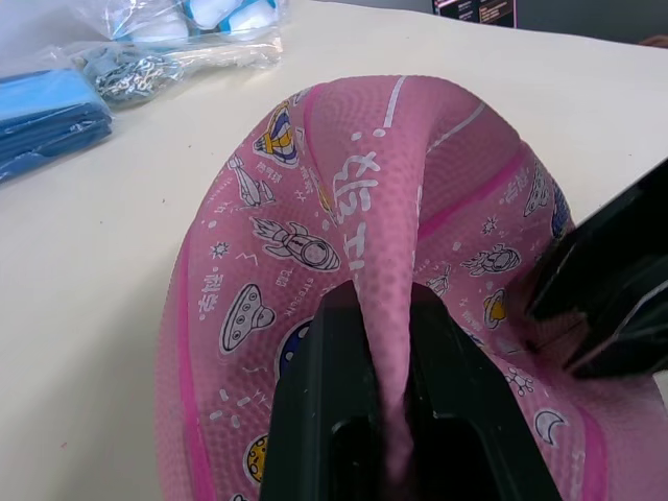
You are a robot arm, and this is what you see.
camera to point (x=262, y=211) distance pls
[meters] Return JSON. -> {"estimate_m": 0.120}
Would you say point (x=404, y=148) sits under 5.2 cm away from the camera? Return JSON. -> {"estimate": false}
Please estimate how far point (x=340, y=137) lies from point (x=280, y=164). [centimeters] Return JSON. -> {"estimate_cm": 4.2}
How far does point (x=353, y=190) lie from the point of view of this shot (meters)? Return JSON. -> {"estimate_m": 0.071}
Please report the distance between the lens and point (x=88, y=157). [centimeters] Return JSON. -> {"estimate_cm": 36.4}
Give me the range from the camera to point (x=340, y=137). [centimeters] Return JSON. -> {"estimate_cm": 7.8}
